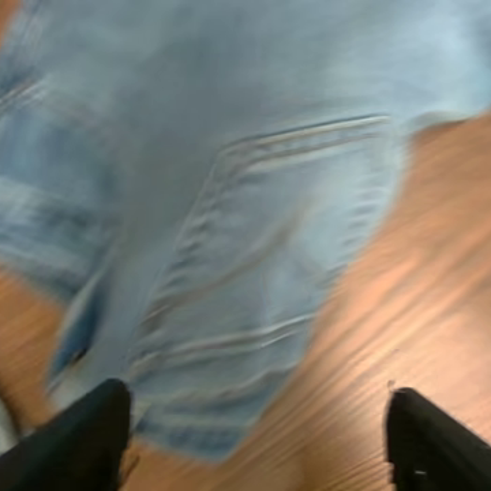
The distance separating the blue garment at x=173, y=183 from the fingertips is 8.4 inches.
